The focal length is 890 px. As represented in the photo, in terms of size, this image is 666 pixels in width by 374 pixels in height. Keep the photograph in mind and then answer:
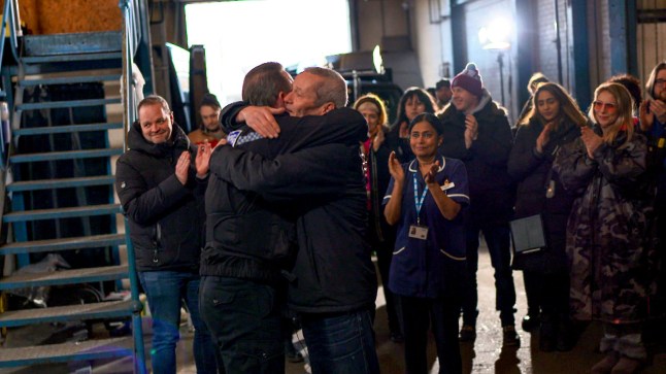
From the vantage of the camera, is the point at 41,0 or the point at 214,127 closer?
the point at 214,127

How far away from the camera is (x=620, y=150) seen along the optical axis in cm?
560

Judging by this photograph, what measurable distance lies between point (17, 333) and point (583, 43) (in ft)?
23.4

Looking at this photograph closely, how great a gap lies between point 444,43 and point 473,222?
34.7 ft

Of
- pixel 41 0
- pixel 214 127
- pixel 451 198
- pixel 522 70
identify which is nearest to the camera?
pixel 451 198

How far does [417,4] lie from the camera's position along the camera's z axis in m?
19.1

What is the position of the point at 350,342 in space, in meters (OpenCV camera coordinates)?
(0.07, 0.64, 3.64)

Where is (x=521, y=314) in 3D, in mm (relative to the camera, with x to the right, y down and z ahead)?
(1617, 1099, 7660)

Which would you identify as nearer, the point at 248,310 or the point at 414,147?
the point at 248,310

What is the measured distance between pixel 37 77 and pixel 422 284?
5945 mm

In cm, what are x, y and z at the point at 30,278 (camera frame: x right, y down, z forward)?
(-235, 71, 693)

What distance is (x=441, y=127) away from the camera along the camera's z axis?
5.64 meters

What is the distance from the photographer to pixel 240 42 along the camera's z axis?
19.1 m

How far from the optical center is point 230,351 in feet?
11.7

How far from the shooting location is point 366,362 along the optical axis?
3670 millimetres

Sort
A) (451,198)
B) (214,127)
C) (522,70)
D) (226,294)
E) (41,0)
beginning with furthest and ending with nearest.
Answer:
(522,70)
(41,0)
(214,127)
(451,198)
(226,294)

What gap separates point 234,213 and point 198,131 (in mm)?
4955

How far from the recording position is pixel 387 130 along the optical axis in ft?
24.4

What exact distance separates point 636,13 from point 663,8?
0.37 meters

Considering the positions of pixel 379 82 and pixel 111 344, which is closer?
pixel 111 344

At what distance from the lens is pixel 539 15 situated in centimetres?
1245

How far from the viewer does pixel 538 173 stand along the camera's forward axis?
6340 mm

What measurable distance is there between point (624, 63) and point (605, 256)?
13.2 feet
